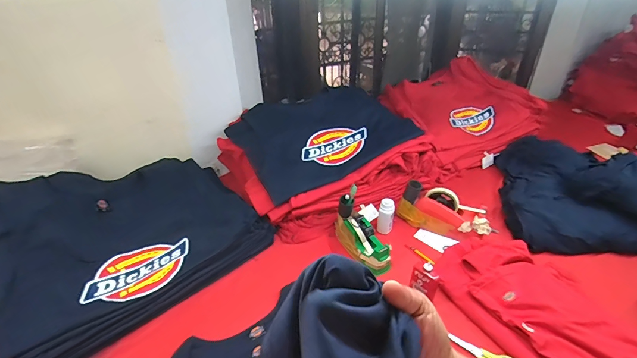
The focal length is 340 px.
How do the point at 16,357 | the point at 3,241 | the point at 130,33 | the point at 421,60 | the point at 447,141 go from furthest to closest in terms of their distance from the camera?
the point at 421,60, the point at 447,141, the point at 130,33, the point at 3,241, the point at 16,357

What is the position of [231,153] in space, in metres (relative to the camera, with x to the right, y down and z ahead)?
(-0.270, -0.078, 1.062)

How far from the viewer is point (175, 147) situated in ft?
3.525

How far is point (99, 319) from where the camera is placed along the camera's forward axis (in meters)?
0.668

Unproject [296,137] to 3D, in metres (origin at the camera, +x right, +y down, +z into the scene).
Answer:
(-0.066, -0.125, 1.018)

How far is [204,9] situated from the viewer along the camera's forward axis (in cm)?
92.8

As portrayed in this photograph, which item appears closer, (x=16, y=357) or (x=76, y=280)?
(x=16, y=357)

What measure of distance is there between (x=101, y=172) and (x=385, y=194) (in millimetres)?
834

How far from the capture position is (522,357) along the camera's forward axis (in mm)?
665

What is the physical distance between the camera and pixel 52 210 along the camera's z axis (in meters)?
0.713

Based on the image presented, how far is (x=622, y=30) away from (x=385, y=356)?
175.6 cm

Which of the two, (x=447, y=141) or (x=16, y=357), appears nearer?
(x=16, y=357)

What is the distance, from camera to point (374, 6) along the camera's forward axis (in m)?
1.666

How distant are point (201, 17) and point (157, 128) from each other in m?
0.349

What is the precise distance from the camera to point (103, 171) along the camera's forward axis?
3.302ft

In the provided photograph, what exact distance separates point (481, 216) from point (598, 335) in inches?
12.71

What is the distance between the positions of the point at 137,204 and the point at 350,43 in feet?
4.504

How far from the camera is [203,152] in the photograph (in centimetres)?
110.3

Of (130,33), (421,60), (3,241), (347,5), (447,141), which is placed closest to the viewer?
(3,241)

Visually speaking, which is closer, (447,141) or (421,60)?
(447,141)

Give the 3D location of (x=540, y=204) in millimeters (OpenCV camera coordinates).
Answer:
(606, 71, 934)

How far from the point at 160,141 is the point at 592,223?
1239 mm

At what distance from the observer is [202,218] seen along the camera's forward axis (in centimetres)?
87.4
